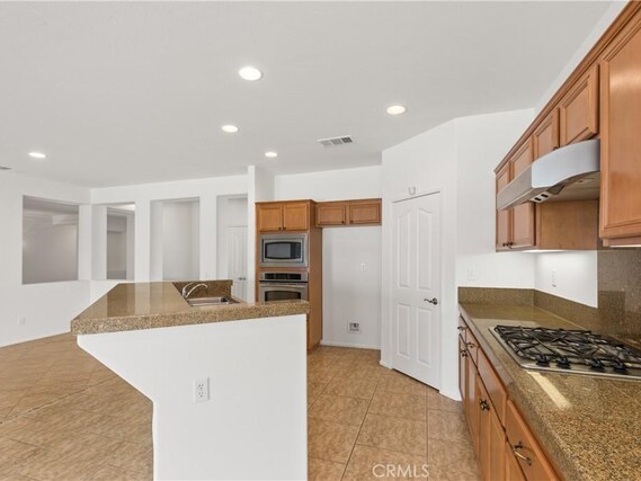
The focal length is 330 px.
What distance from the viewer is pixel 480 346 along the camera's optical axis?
6.39 feet

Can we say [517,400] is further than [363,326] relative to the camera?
No

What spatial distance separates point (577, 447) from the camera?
2.69 feet

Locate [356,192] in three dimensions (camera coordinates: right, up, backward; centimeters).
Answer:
(53, 73, -489)

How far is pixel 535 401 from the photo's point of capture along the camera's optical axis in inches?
41.5

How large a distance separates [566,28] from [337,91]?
1.45 meters

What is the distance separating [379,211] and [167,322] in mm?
3428

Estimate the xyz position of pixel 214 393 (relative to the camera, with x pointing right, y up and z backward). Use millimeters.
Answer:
(-518, -748, -1584)

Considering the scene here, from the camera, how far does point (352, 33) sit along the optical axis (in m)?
1.89

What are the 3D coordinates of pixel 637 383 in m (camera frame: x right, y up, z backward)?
(1.13, -0.51, -1.19)

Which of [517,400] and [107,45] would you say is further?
[107,45]

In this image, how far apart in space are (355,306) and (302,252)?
1186 mm

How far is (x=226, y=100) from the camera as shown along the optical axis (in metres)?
2.73

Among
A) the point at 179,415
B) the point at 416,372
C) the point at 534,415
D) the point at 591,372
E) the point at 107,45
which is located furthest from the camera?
the point at 416,372

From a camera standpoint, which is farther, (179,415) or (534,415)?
(179,415)

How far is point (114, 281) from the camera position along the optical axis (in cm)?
616

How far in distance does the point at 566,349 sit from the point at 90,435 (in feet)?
10.7

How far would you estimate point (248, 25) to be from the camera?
180cm

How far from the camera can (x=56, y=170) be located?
488 centimetres

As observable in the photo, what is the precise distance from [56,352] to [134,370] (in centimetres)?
452

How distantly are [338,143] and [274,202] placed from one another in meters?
1.32

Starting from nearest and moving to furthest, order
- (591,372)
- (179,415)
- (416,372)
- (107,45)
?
1. (591,372)
2. (179,415)
3. (107,45)
4. (416,372)

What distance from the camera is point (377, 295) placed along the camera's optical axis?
4776 millimetres
